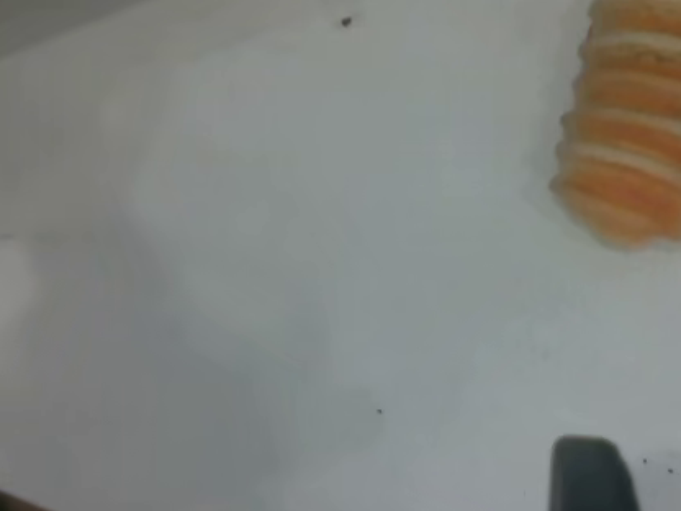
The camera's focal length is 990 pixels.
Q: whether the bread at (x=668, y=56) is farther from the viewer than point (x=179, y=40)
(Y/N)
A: N
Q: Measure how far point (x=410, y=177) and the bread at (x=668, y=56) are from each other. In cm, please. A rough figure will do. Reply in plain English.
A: The segment joining point (x=410, y=177) and the bread at (x=668, y=56) has a length of 12 cm.
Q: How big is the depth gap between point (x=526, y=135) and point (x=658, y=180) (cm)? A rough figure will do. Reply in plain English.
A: The depth gap between point (x=658, y=180) and the farther point (x=526, y=135) is 6 cm.
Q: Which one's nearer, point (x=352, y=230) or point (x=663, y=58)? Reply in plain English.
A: Measured from the camera, the closer of point (x=352, y=230) and point (x=663, y=58) is point (x=663, y=58).
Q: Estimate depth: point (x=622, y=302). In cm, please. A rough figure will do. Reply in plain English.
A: Point (x=622, y=302) lies at roughly 39 cm from the camera.
